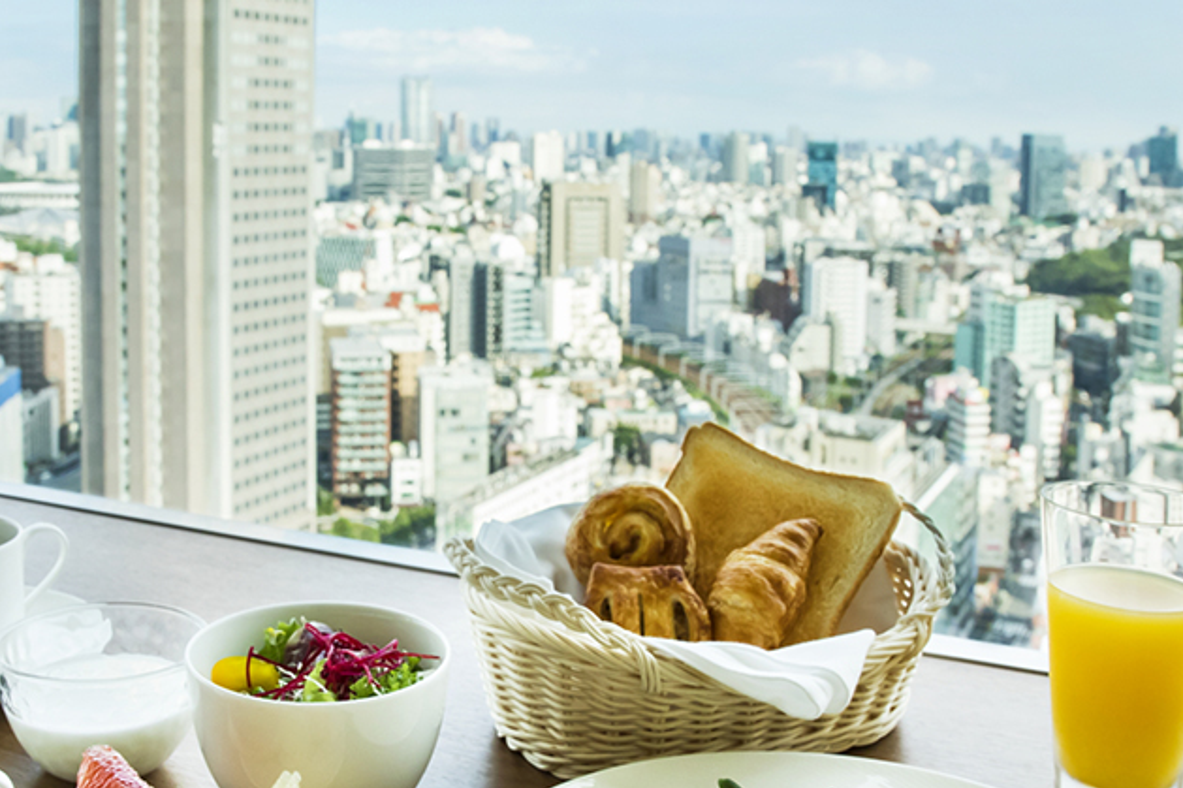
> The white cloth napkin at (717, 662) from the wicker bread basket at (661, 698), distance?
around 4.2 centimeters
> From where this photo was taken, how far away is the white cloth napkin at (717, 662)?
around 77.0 centimeters
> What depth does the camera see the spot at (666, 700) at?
around 80.3 centimeters
